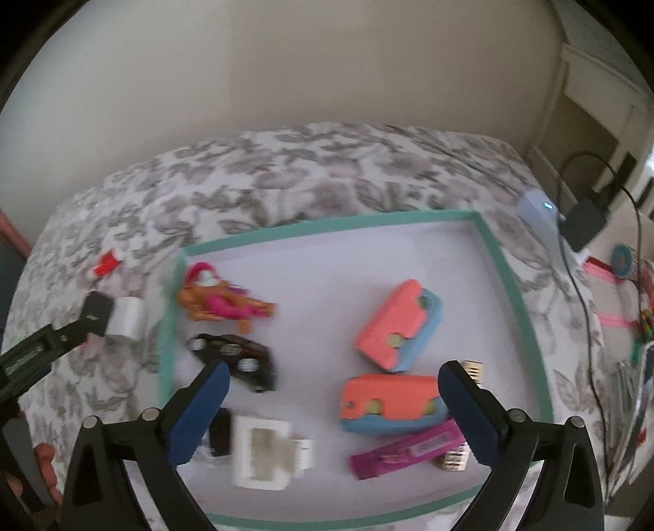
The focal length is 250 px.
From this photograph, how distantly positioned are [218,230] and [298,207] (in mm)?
90

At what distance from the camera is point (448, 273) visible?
207 mm

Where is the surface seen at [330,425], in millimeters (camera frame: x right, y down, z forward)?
(-1, 96, 157)

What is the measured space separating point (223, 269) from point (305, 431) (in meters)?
0.158

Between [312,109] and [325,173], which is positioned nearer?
[325,173]

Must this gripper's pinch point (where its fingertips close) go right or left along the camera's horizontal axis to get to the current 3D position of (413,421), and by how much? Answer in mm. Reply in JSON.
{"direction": "right", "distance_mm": 51}

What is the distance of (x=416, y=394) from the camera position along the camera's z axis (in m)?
0.144

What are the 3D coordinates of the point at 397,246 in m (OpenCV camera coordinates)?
(0.060, -0.038, 0.222)

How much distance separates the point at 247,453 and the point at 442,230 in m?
0.245

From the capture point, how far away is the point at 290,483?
13.7cm

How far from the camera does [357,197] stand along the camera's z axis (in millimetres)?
253

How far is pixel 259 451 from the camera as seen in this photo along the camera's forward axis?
129 mm

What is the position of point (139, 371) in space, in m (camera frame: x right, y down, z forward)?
(-0.186, 0.081, 0.181)

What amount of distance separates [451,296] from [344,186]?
158mm

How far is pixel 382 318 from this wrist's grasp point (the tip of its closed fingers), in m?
0.057

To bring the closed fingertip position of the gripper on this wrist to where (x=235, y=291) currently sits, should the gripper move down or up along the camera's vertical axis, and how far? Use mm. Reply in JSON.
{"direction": "up", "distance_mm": 34}

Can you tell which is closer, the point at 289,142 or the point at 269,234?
the point at 269,234

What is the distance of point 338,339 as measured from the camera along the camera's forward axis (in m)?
0.186

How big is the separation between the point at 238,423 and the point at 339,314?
11.0 centimetres

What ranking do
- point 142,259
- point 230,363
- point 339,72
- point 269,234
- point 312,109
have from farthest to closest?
point 312,109 → point 339,72 → point 142,259 → point 269,234 → point 230,363

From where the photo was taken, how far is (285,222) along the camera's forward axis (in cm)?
24.7

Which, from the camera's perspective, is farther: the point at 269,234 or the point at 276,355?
the point at 269,234

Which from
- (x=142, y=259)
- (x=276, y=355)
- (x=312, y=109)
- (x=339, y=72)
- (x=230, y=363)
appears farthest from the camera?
(x=312, y=109)

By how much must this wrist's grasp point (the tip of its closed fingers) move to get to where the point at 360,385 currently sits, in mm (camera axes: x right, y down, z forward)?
(17, 25, 21)

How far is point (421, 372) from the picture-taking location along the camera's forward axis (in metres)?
0.171

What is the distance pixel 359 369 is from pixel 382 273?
8.3 centimetres

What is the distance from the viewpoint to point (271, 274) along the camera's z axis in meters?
0.215
